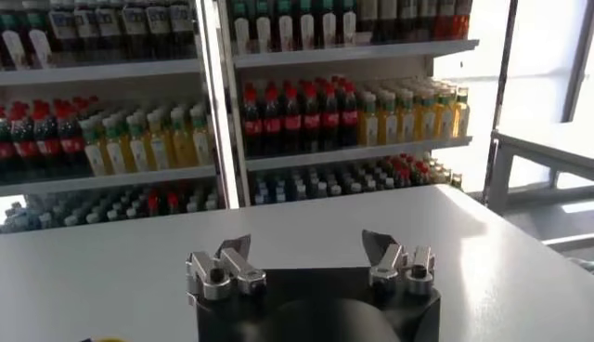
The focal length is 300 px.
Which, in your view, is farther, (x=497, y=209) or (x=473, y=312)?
(x=497, y=209)

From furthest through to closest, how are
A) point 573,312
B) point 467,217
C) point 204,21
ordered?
1. point 204,21
2. point 467,217
3. point 573,312

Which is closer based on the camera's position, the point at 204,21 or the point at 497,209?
the point at 204,21

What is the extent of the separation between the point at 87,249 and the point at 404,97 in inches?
40.91

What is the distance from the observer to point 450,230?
48.1cm

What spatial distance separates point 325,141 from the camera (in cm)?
113.9

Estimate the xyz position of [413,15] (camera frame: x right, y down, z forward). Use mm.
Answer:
(401, -554, 1068)

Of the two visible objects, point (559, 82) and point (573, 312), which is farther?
point (559, 82)

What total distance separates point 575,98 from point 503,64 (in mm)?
1421

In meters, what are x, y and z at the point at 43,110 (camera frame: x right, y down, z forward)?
(-0.895, -0.216, 1.048)

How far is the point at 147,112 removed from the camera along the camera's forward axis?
109.3 centimetres

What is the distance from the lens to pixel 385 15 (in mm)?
1056

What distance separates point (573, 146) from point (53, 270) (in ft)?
3.92

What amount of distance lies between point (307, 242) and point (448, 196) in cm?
30.6

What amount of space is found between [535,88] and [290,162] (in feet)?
5.96

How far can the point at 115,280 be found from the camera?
412 mm

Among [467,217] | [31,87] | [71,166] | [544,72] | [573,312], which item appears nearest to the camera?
[573,312]

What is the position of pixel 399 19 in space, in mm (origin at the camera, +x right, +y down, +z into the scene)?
(354, -542, 1076)

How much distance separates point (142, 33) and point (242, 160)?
0.52 m

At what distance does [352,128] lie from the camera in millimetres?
1135

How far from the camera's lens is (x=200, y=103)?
1157mm

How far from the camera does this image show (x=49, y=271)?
17.29 inches

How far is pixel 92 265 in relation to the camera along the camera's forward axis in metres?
0.45
